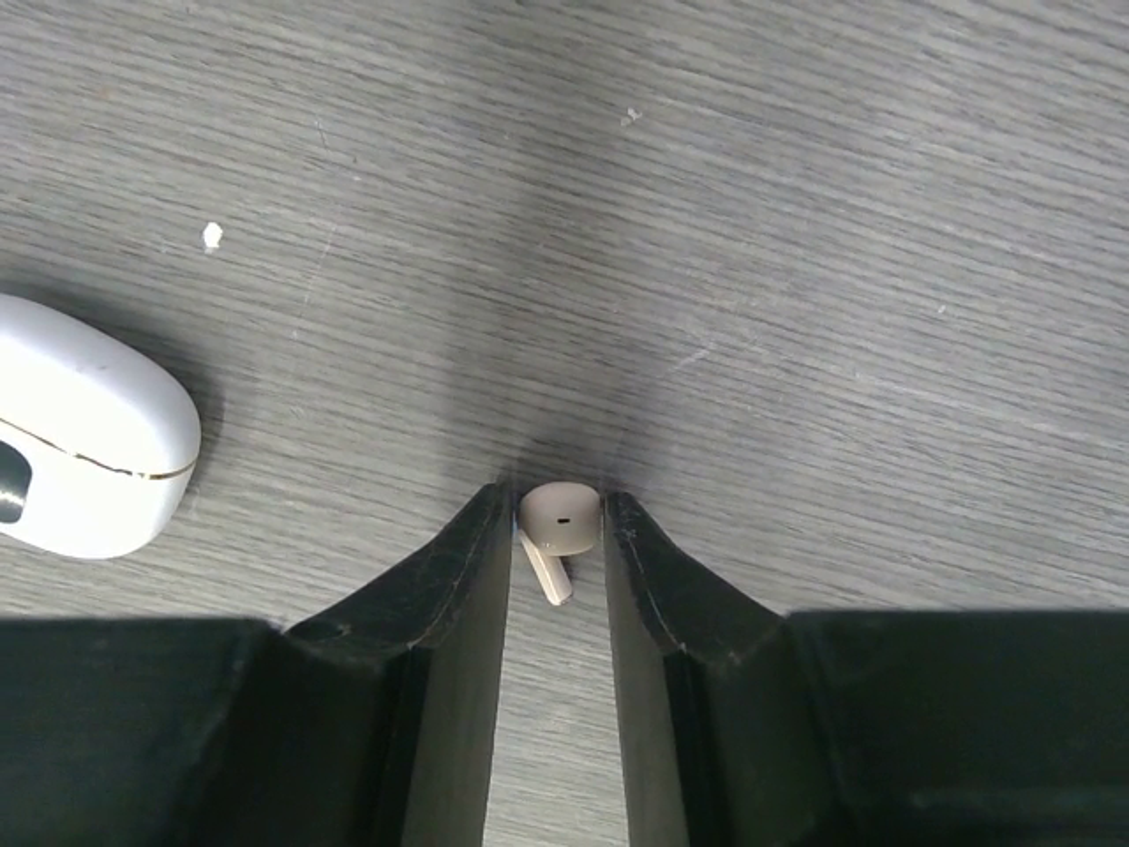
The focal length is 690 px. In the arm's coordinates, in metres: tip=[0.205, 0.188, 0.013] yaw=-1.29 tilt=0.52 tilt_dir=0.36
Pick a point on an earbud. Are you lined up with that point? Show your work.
Earbud: pixel (558, 512)
Going straight down, the gripper lands at: (554, 505)
Gap right in the image ≈ 0.001 m
Gap up in the image ≈ 0.001 m
Image right, in the arm's axes = (cos(yaw), sin(yaw)) = (cos(-1.29), sin(-1.29)) = (0.277, -0.961)
Image up, in the arm's axes = (-sin(yaw), cos(yaw)) = (0.961, 0.277)
Move = gap right · image right + gap up · image up = 0.001 · (0.277, -0.961) + 0.001 · (0.961, 0.277) = (0.001, -0.001) m
Goal = tip + move = (0.205, 0.188) + (0.001, -0.001) = (0.206, 0.187) m
Length of the move = √(0.001² + (-0.001)²) = 0.001 m
Lined up (within 0.02 m)? 0.001 < 0.02, so yes
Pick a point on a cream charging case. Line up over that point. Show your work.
Cream charging case: pixel (99, 431)
Going straight down, the gripper lands at: (554, 505)
Gap right in the image ≈ -0.080 m
Gap up in the image ≈ 0.024 m
Image right, in the arm's axes = (cos(yaw), sin(yaw)) = (cos(-1.29), sin(-1.29)) = (0.277, -0.961)
Image up, in the arm's axes = (-sin(yaw), cos(yaw)) = (0.961, 0.277)
Move = gap right · image right + gap up · image up = -0.080 · (0.277, -0.961) + 0.024 · (0.961, 0.277) = (0.001, 0.084) m
Goal = tip + move = (0.205, 0.188) + (0.001, 0.084) = (0.206, 0.272) m
Length of the move = √(0.001² + 0.084²) = 0.084 m
Lined up to begin with (within 0.02 m)? 0.084 ≥ 0.02, so no
